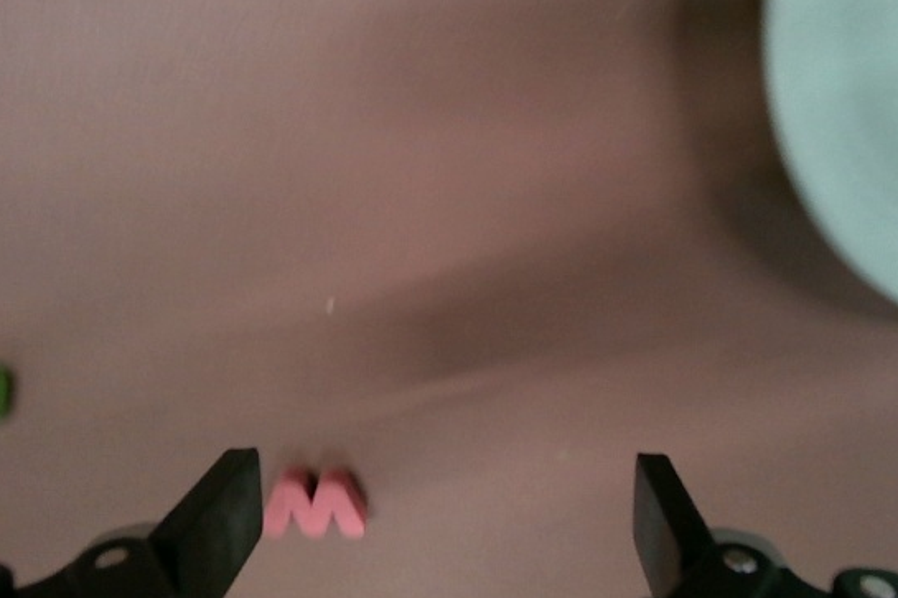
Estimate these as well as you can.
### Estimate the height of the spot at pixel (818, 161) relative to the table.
About 1.8 cm

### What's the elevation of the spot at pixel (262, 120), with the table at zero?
About 0.0 cm

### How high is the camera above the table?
About 17.8 cm

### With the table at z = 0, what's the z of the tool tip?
About 4.8 cm

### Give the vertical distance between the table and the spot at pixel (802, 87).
About 1.7 cm

